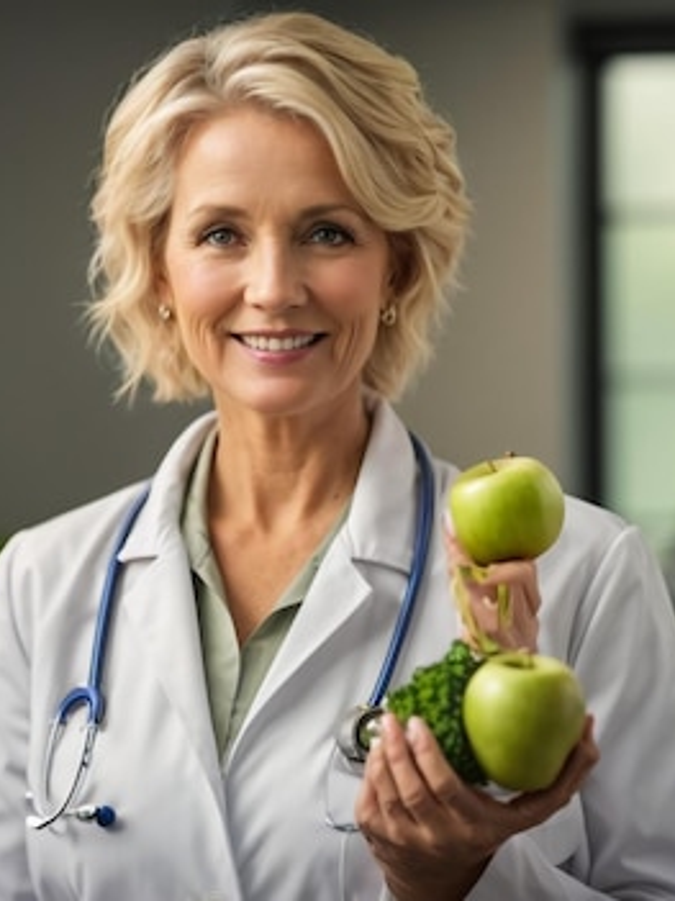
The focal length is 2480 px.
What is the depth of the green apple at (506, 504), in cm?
169.5
